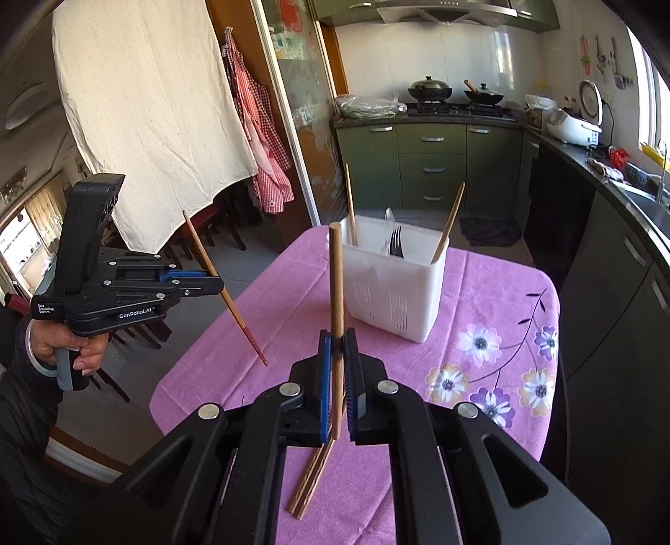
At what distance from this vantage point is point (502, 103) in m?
1.348

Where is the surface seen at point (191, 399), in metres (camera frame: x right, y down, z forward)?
(-0.236, 0.205, 0.350)

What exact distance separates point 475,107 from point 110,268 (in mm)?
2007

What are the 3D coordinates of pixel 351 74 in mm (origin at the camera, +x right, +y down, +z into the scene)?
(153, -1649, 1636)

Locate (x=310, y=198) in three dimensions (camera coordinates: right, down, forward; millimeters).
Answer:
(-120, -421, 1340)

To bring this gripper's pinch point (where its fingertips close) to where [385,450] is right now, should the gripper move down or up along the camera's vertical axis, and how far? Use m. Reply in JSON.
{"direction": "down", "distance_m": 0.172}

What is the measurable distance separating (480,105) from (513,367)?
186.6 centimetres

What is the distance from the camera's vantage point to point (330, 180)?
63.25 inches

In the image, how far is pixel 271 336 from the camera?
42.6 cm

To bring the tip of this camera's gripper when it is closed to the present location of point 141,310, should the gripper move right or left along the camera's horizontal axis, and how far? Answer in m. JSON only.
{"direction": "left", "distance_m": 0.136}

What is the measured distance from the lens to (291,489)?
0.766 ft

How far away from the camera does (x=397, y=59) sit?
143.9 cm

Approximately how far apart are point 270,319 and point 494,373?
380mm

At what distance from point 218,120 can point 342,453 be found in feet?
4.535

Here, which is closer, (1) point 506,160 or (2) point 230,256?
(1) point 506,160

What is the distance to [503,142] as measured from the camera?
121.8cm

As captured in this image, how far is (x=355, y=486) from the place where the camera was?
227mm

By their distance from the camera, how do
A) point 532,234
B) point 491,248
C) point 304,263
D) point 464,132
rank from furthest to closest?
1. point 491,248
2. point 464,132
3. point 532,234
4. point 304,263

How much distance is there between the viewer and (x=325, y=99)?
1437mm

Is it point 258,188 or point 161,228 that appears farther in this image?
point 258,188

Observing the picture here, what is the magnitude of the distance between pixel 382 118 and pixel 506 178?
3.078ft

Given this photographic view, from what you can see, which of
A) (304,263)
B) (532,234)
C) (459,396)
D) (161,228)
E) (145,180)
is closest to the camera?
(459,396)

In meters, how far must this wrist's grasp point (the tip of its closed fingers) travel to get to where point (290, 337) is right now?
0.301

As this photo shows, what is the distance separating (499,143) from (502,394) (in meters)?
1.631

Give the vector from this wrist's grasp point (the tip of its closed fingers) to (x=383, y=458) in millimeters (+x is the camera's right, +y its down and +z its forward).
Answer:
(59, 180, 118)

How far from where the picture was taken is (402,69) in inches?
58.60

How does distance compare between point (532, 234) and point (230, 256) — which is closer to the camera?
point (532, 234)
